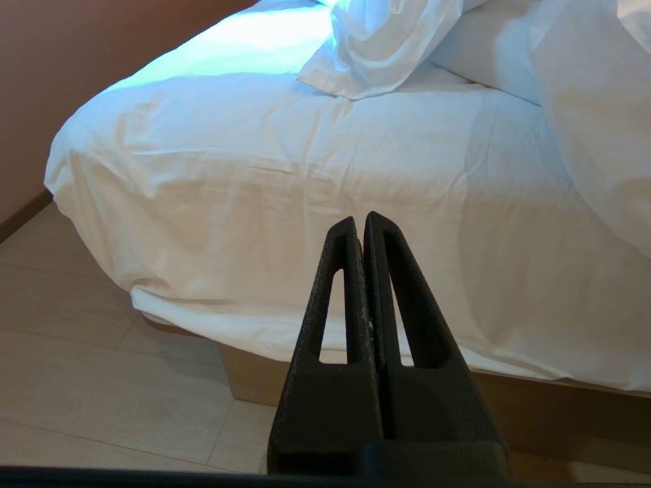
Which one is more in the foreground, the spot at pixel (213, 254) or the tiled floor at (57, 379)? the spot at pixel (213, 254)
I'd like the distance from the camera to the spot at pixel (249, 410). 0.830m
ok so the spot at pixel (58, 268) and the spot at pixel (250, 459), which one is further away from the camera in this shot the spot at pixel (58, 268)
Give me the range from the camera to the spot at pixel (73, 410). 0.845m
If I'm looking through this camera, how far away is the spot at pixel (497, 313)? 0.489m
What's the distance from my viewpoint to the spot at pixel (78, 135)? 0.540m
